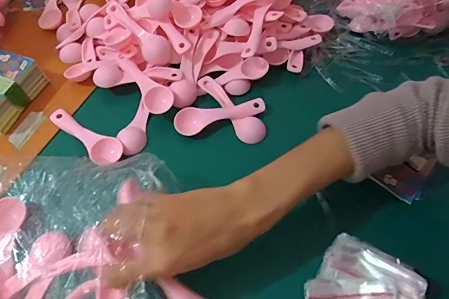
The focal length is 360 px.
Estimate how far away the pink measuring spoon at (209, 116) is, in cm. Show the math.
Opposite edges: (174, 127), (262, 99)
Actual size across the line of sight ≈ 11.5 cm
Apparent size = √((262 − 174)² + (127 − 99)²) = 92 px
Distance = focal length × actual size / apparent size = 360 × 11.5 / 92 = 45.0 cm
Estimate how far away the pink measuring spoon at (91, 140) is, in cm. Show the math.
Opposite edges: (49, 117), (122, 156)
Actual size across the line of sight ≈ 9.8 cm
Apparent size = √((122 − 49)² + (156 − 117)²) = 83 px
Distance = focal length × actual size / apparent size = 360 × 9.8 / 83 = 42.5 cm
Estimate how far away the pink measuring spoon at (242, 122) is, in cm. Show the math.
Opposite edges: (208, 76), (257, 143)
Actual size across the line of sight ≈ 10.4 cm
Apparent size = √((257 − 208)² + (143 − 76)²) = 83 px
Distance = focal length × actual size / apparent size = 360 × 10.4 / 83 = 45.1 cm
